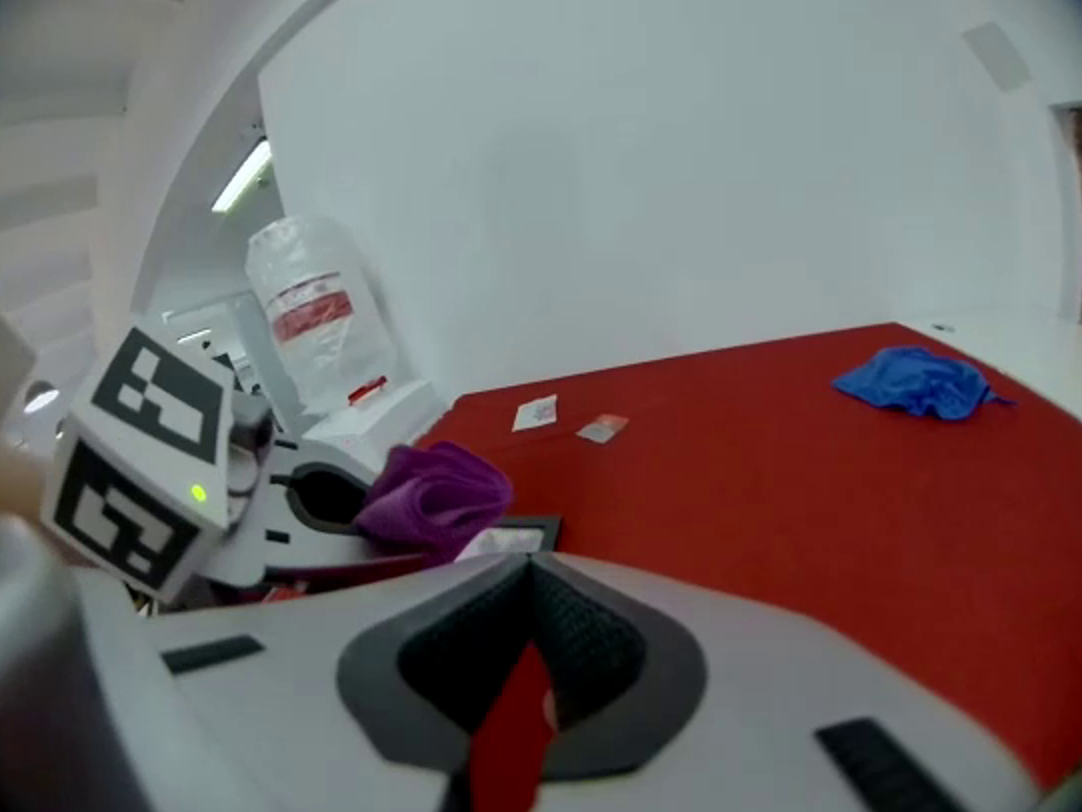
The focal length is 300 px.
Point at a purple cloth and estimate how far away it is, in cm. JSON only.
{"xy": [431, 499], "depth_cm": 16.0}
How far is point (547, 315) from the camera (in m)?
0.70
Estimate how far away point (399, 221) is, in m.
0.68
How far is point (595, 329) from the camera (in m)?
0.68
